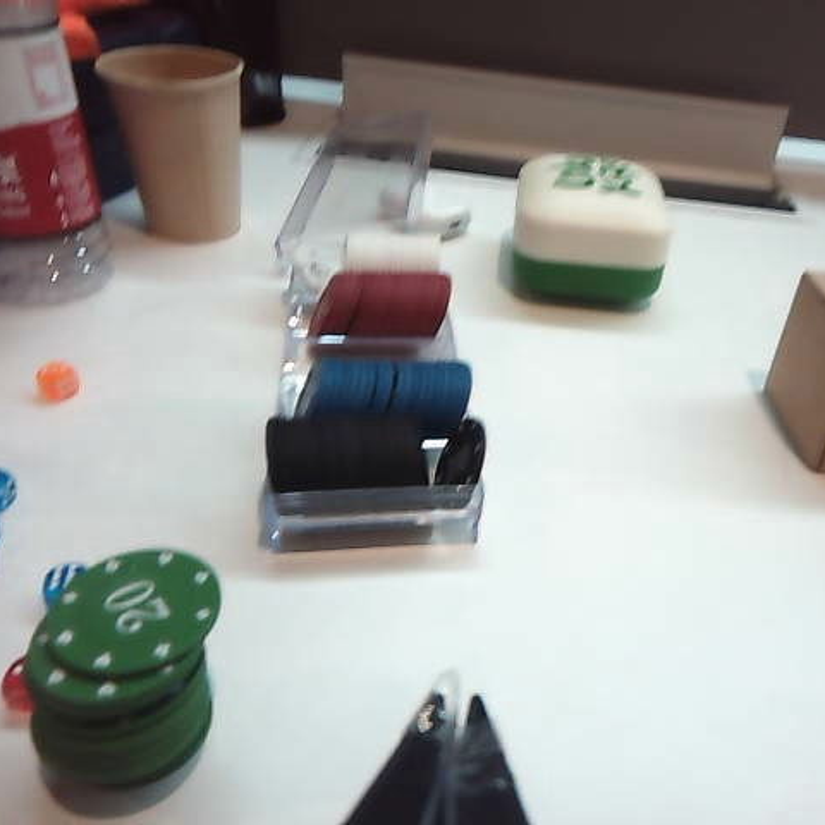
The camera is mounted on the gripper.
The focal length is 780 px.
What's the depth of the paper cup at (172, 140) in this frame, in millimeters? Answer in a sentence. The paper cup at (172, 140) has a depth from the camera of 417 millimeters.
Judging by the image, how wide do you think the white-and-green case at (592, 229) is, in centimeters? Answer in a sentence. The width across the white-and-green case at (592, 229) works out to 8.3 centimeters.
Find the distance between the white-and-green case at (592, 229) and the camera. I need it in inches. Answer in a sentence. In this image, the depth of the white-and-green case at (592, 229) is roughly 16.2 inches.
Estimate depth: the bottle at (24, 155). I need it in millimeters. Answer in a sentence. The camera sees the bottle at (24, 155) at a depth of 345 millimeters.
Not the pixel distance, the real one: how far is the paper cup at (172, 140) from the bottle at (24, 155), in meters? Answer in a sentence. In the real scene, the paper cup at (172, 140) and the bottle at (24, 155) are separated by 0.086 meters, point to point.
